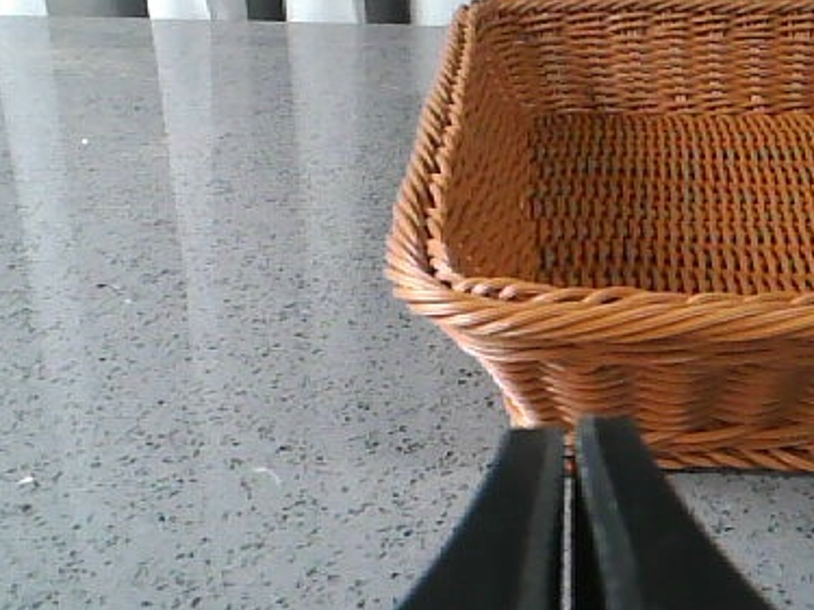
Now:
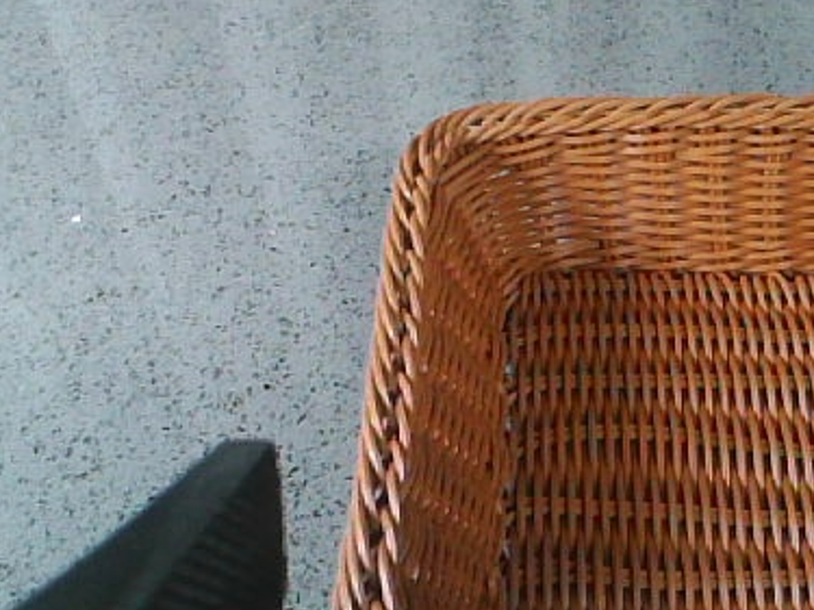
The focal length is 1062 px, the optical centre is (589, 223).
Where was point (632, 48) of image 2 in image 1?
hidden
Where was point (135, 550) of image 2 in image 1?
on the gripper
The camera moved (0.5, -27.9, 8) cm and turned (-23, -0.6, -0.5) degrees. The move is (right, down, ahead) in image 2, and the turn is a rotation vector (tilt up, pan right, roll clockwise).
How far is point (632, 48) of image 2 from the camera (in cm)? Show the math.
Match in image 1: hidden, so can't triangulate
Depth by eye ≈ 51.0 cm
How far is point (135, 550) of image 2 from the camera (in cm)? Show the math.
Match in image 1: it moves with the camera, so can't triangulate
Depth by eye ≈ 8.5 cm
